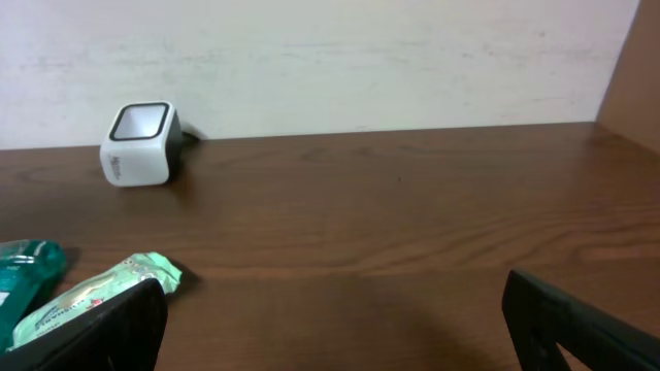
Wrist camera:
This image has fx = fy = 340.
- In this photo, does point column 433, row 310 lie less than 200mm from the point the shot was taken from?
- No.
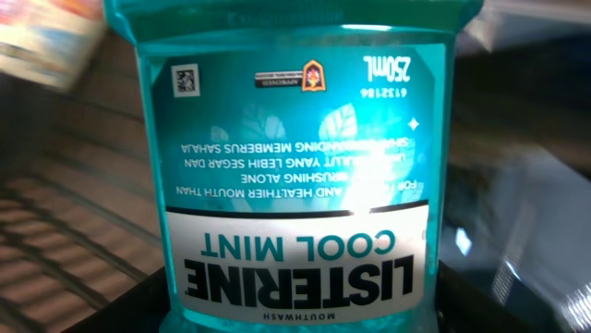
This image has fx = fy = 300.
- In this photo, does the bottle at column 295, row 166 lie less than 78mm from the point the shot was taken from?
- Yes.
